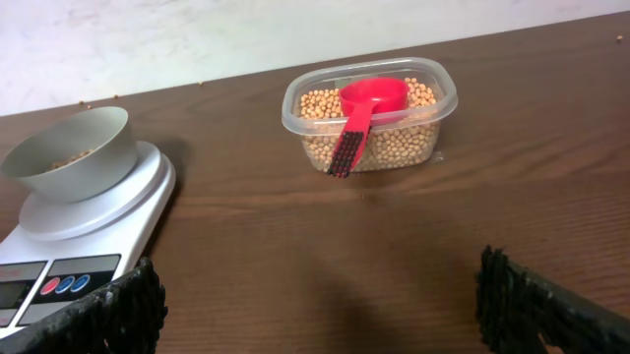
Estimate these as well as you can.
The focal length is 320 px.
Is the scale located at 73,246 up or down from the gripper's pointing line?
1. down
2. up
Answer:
1. down
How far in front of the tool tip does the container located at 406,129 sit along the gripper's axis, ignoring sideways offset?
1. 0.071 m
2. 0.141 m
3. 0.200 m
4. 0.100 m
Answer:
3. 0.200 m
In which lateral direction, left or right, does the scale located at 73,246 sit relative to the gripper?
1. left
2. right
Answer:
1. left
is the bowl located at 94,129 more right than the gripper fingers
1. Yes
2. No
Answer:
2. No
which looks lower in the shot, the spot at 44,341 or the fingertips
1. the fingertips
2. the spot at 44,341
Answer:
2. the spot at 44,341
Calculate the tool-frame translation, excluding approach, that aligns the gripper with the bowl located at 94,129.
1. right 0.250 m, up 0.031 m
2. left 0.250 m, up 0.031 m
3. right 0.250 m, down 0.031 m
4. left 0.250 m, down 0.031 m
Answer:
4. left 0.250 m, down 0.031 m
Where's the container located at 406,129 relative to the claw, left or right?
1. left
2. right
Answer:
2. right
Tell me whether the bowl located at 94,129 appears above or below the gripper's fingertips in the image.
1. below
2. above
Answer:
2. above
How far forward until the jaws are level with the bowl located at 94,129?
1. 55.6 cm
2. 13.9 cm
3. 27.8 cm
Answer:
3. 27.8 cm
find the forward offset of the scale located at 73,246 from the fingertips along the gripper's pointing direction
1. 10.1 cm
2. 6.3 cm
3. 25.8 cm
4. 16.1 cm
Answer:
4. 16.1 cm
